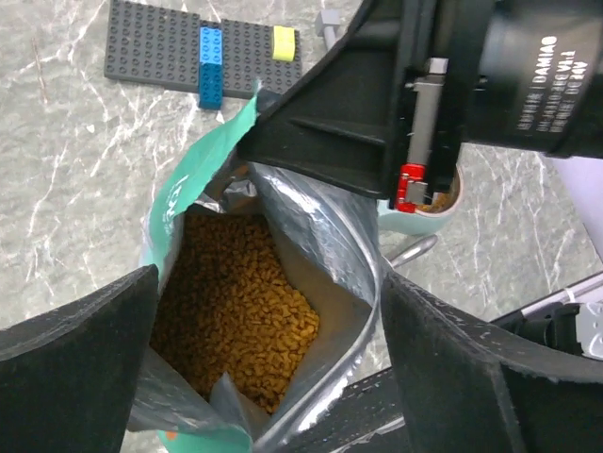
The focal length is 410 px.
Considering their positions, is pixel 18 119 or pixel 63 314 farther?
pixel 18 119

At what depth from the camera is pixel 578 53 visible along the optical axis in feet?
0.409

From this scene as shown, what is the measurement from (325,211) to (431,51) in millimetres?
84

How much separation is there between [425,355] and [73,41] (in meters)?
0.651

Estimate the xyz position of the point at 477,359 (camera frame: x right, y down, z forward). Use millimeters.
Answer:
(33, 25, 76)

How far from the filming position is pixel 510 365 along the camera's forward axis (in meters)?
0.067

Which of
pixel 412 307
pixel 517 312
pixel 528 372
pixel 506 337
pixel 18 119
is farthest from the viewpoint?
pixel 517 312

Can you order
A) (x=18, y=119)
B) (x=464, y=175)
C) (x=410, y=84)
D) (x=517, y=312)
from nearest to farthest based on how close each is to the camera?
(x=410, y=84)
(x=18, y=119)
(x=517, y=312)
(x=464, y=175)

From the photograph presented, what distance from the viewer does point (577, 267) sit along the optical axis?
73.5 cm

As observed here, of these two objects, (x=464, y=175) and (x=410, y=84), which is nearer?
(x=410, y=84)

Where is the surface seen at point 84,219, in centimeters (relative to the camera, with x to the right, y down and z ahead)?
(-27.4, -0.9, 50.0)

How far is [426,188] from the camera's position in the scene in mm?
149

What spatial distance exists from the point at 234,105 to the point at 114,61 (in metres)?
0.174

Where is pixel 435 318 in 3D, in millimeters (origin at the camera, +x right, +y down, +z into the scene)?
(32, 22, 98)

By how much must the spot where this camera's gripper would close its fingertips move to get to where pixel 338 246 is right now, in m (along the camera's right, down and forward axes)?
(0.029, -0.009, 0.046)

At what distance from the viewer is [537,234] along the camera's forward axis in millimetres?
728

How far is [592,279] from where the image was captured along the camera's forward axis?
28.97 inches

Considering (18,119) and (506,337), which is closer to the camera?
(506,337)

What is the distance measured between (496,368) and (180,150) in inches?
21.72

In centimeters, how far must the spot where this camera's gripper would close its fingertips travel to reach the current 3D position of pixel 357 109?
7.5

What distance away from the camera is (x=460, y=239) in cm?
67.2

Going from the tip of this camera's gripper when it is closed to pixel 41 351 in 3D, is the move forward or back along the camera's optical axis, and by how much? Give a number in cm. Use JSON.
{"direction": "back", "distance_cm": 7.3}

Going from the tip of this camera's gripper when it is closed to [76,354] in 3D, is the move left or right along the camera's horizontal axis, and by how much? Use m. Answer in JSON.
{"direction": "left", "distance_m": 0.039}

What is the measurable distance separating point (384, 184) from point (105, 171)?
0.469 metres

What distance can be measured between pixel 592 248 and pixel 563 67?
0.784 m

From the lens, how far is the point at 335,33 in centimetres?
70.4

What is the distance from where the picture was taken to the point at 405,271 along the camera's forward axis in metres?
0.624
